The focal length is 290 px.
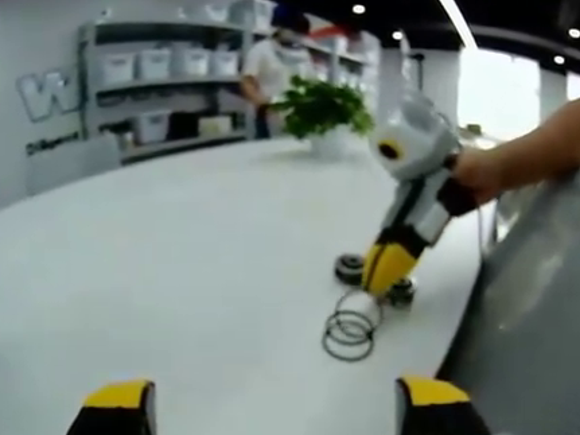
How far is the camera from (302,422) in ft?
0.503

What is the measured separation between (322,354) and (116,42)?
9.423 ft

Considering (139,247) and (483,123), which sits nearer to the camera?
(139,247)

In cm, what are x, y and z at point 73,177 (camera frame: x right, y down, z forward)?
(-93.1, -20.7, 97.9)

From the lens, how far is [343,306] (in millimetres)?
270

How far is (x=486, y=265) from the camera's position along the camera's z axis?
35.8cm

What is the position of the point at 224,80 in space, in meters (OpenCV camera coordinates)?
(-0.547, -1.213, 2.253)

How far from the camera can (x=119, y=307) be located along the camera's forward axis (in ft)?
0.828

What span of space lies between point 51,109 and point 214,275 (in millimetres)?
2581

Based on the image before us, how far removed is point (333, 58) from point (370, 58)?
1.213 meters

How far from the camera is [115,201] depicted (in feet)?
1.954

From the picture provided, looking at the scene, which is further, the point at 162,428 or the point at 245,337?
the point at 245,337

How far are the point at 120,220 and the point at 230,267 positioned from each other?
0.298m

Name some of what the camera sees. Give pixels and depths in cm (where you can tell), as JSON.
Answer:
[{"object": "potted plant", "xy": [320, 108], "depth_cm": 91.1}, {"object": "rings", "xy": [350, 327]}]

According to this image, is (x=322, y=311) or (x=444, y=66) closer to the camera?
(x=322, y=311)

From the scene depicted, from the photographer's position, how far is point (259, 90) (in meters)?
1.628

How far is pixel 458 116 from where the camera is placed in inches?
161.83

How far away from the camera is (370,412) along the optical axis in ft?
0.520
